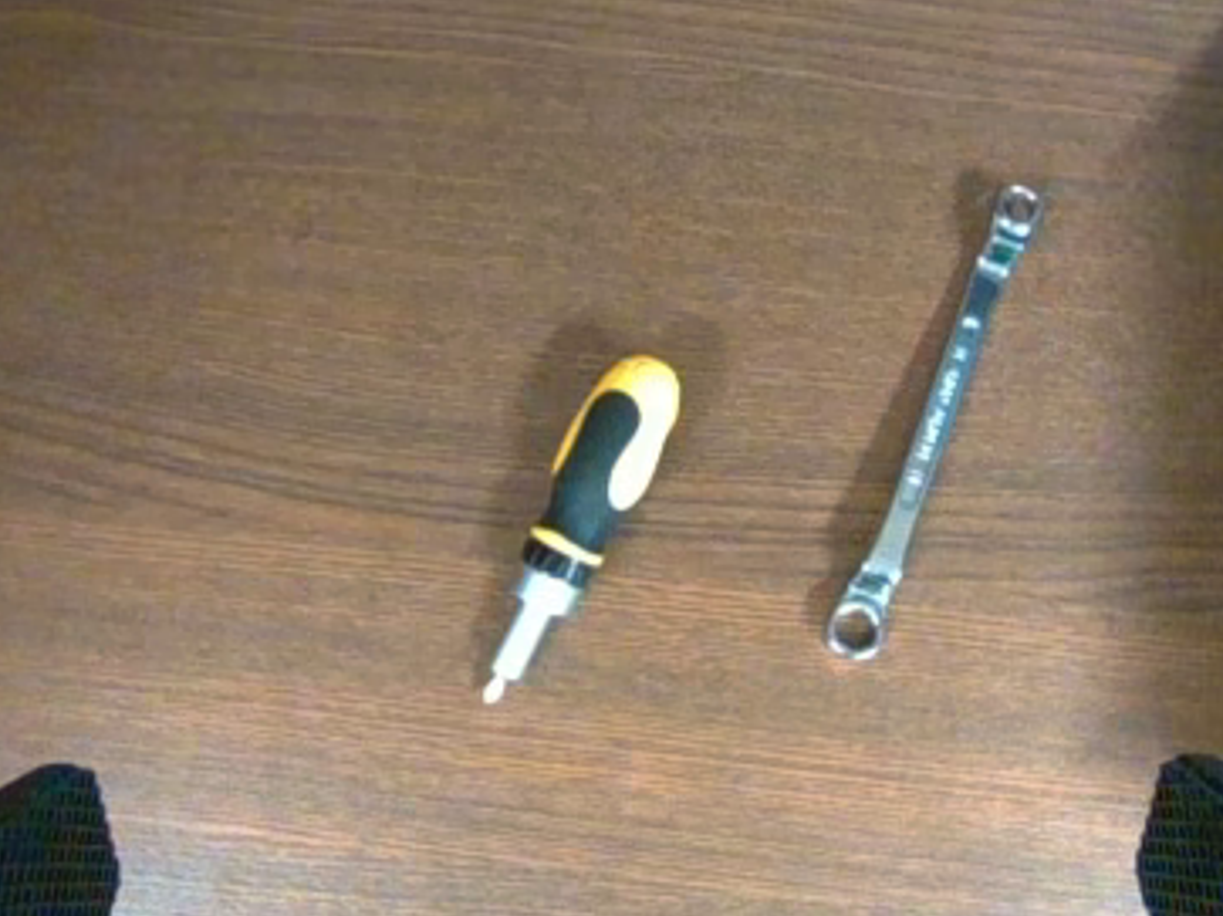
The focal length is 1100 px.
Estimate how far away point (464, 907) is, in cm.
34.7
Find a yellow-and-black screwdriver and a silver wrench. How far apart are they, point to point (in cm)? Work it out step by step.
Yellow-and-black screwdriver: at (626, 414), depth ≈ 33.9 cm
Silver wrench: at (1018, 207), depth ≈ 37.1 cm
Offset in the image plane ≈ 15.0 cm
Depth offset = 37.1 − 33.9 = 3.2 cm
Distance = √(offset in the image plane² + depth offset²) = √(15.0² + 3.2²) = 15.3 cm
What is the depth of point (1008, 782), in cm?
34.9
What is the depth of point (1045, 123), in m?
0.38
